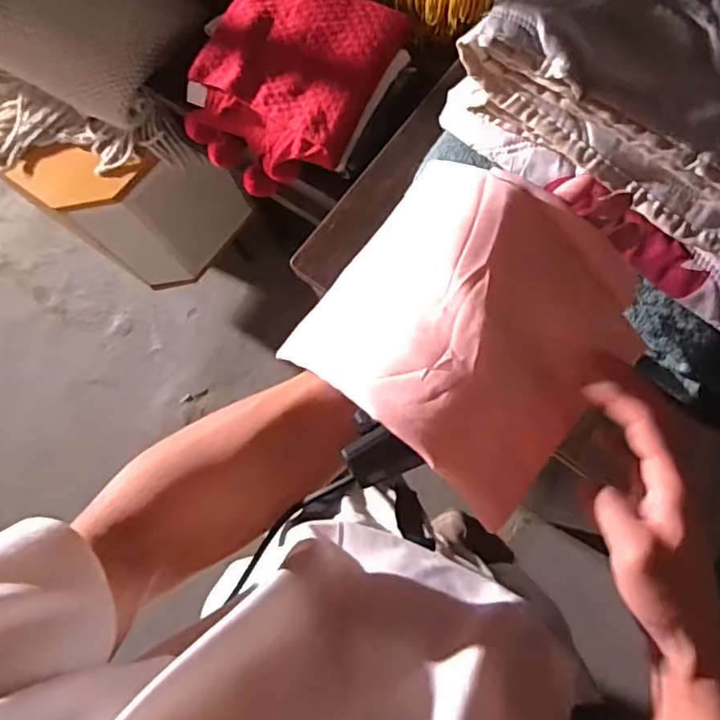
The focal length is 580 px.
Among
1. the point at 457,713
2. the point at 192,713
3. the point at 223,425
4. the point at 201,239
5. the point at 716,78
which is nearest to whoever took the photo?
the point at 192,713

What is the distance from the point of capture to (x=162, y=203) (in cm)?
115.3

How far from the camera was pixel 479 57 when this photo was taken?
0.484 meters

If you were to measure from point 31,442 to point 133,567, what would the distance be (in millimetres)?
1266

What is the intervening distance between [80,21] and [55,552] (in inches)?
46.91

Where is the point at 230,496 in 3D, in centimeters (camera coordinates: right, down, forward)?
(-7.8, 8.0, 38.8)

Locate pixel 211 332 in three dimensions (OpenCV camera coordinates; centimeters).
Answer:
(-40.9, -9.5, 169.5)

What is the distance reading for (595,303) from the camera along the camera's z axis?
0.421 m

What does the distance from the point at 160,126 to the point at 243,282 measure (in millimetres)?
688

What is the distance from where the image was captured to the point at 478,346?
0.373m

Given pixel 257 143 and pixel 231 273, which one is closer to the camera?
pixel 257 143

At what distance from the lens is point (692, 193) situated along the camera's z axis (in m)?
0.461

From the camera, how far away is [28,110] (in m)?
1.073

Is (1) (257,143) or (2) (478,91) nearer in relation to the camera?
(2) (478,91)

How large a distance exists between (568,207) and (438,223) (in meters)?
0.101

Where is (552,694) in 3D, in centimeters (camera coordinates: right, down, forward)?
(14.0, 23.1, 44.4)

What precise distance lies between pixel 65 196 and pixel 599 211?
97.5 centimetres

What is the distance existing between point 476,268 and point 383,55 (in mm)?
509

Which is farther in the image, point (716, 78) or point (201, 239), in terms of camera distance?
point (201, 239)

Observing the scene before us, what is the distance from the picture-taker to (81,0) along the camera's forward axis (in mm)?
1092

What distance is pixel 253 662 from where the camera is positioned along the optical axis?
27.7cm

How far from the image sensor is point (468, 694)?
0.322 meters

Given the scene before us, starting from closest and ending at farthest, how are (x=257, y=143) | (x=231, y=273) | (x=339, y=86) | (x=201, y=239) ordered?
(x=339, y=86) → (x=257, y=143) → (x=201, y=239) → (x=231, y=273)
